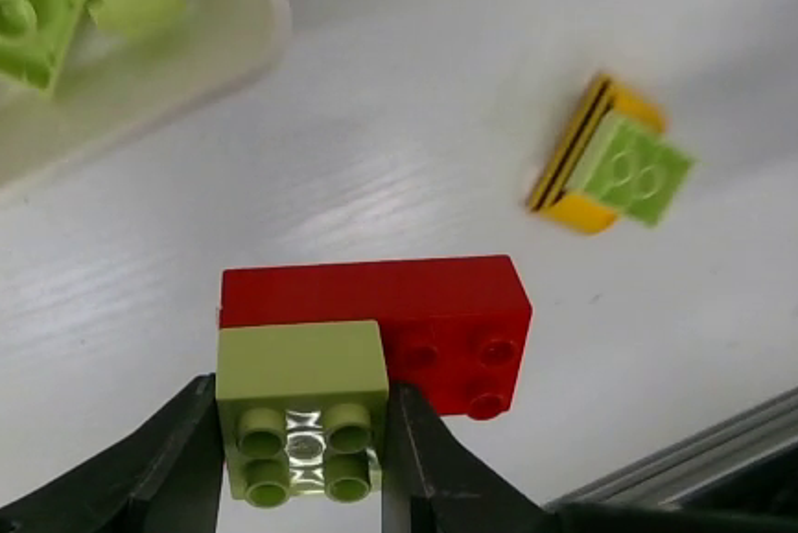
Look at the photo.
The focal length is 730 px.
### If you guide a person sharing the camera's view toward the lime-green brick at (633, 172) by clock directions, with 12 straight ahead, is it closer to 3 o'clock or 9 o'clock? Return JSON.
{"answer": "3 o'clock"}

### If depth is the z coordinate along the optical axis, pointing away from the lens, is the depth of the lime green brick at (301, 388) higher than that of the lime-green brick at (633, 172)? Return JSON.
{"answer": "no"}

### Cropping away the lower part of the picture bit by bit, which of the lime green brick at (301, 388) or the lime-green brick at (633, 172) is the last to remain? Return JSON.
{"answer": "the lime-green brick"}

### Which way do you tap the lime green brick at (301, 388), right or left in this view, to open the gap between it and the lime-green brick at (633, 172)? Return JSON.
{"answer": "left"}

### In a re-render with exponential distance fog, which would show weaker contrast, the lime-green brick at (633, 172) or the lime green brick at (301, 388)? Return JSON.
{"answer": "the lime-green brick"}

